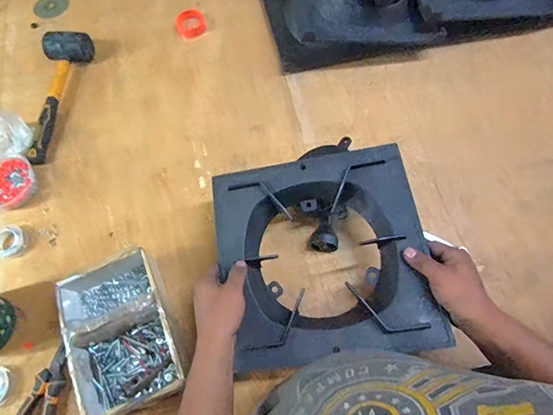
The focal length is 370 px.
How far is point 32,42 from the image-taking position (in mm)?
848

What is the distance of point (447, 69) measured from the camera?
0.84m

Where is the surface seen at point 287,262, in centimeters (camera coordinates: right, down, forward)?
(1.7, 9.6, 64.6)

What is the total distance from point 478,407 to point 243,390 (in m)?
0.40

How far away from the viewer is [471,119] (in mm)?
787

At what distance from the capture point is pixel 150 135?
757 millimetres

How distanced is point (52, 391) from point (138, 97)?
583 mm

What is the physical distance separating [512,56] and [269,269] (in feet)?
2.40

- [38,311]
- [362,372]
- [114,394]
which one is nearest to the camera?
[362,372]

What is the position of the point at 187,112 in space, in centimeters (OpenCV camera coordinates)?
(-19.3, -20.5, 78.3)

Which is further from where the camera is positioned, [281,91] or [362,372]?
[281,91]

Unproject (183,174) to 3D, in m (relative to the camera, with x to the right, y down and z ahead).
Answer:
(-0.187, -0.066, 0.722)

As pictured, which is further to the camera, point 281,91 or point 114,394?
point 281,91

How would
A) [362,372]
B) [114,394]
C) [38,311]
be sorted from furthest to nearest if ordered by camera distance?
[38,311] > [114,394] > [362,372]

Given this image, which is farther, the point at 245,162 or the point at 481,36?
the point at 481,36

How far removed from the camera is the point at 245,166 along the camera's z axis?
723mm

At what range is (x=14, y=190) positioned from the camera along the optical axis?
0.69 meters

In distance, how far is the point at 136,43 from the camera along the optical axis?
0.86 m

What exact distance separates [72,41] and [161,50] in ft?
0.62

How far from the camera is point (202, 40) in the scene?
0.86m

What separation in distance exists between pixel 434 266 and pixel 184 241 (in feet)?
1.34

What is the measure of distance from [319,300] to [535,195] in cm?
45.9

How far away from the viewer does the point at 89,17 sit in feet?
2.94
